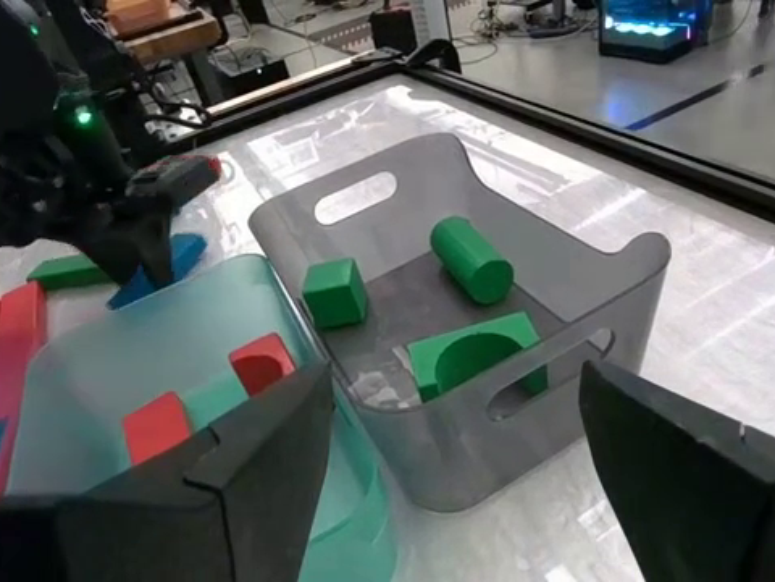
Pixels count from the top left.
### How close are the fingertips to the grey tray at (611,348), distance-wise? (Unit: mm) Answer in a sentence.
Distance from the claw tips to the grey tray at (611,348) is estimated at 121 mm.

